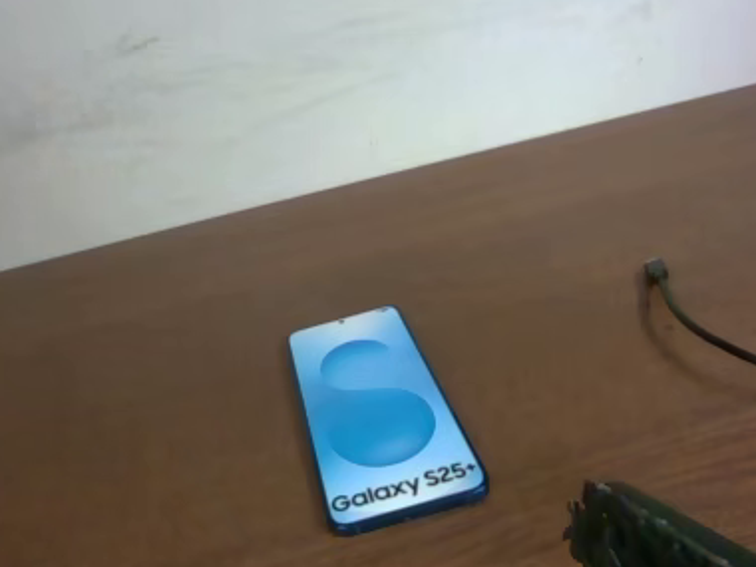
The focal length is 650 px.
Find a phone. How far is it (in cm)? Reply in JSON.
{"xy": [398, 462], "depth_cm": 31.6}
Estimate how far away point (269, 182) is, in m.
0.628
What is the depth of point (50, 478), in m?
0.369
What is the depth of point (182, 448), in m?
0.366
